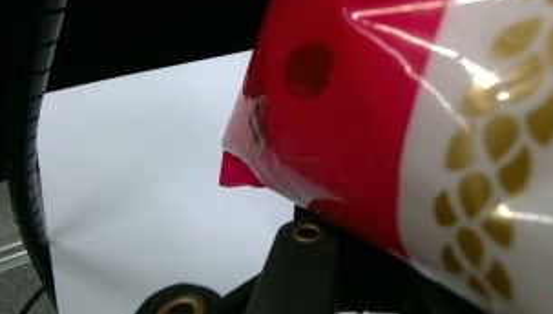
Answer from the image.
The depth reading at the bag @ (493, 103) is 0.05 metres.
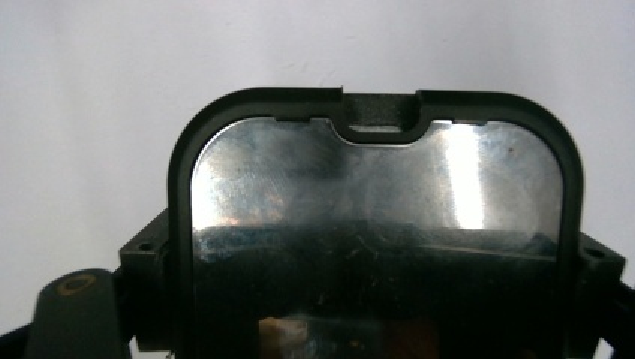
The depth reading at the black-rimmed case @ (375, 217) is 0.07 metres.
